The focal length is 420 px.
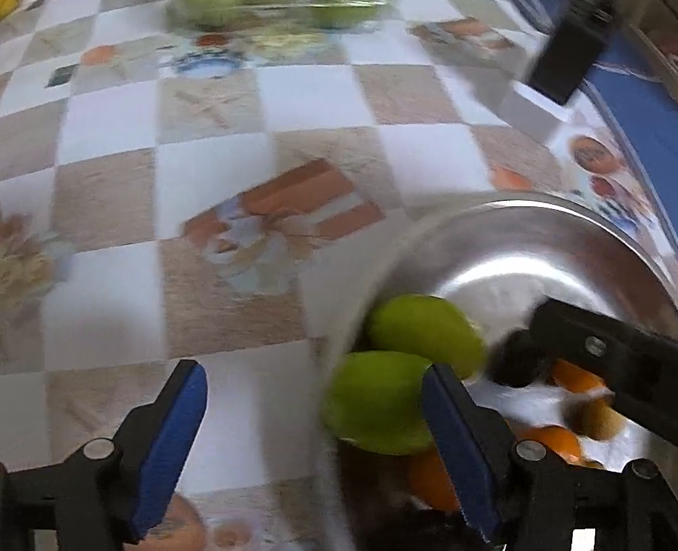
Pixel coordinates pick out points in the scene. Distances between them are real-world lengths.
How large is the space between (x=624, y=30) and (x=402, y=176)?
1.691 ft

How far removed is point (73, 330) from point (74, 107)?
0.157 meters

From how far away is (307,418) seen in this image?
177 mm

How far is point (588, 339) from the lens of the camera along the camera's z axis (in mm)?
119

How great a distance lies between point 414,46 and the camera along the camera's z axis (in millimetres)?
291

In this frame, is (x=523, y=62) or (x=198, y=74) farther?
(x=523, y=62)

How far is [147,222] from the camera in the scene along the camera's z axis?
20.1 cm

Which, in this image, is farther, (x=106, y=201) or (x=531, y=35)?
(x=531, y=35)

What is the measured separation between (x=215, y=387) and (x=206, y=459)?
0.109 feet

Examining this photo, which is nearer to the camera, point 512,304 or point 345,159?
point 512,304

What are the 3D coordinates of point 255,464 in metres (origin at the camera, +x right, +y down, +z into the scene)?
(-0.035, 0.083, 0.166)

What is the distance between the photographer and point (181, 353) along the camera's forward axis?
0.179 m

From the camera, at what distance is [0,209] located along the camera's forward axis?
0.189 m

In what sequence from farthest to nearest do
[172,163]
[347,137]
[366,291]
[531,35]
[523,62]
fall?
[531,35], [523,62], [347,137], [172,163], [366,291]

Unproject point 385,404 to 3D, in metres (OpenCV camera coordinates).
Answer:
(0.015, 0.041, 0.127)

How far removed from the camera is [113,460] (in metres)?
0.070

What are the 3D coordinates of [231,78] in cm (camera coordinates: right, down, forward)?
(-7.0, -13.0, 24.8)

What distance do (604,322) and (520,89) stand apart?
0.650ft

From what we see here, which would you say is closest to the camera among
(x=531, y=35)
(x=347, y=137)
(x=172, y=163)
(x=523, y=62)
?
(x=172, y=163)

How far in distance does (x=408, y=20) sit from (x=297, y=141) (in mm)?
179

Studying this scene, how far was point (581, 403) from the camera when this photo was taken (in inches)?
7.71

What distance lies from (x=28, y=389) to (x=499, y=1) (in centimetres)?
52.0

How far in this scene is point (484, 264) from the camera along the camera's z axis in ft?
0.698
